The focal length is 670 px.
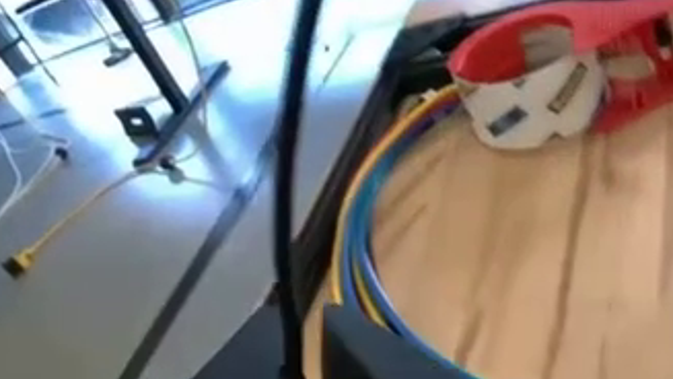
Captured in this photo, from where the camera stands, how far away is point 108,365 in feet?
5.756

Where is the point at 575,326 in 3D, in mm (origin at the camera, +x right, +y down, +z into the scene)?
(110, 65, 328)

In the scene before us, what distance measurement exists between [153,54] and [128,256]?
40.45 inches

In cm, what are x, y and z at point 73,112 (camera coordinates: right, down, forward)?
(-148.5, -44.0, 360.3)

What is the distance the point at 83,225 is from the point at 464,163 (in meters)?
2.309

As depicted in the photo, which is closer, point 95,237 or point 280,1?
point 95,237

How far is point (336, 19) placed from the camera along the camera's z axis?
3.005 meters

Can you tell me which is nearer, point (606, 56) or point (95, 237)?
point (606, 56)

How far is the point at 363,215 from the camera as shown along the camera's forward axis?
437 millimetres

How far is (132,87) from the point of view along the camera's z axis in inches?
138.09

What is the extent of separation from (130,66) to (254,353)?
12.802 feet

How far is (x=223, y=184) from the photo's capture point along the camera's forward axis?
2.316 m

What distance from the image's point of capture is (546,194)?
40.8 cm

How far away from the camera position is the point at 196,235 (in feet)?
6.962

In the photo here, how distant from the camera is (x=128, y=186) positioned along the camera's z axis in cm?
260.1

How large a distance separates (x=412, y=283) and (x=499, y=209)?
0.070 meters

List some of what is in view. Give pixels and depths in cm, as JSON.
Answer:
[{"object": "red tape dispenser", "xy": [573, 60], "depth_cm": 41.2}]
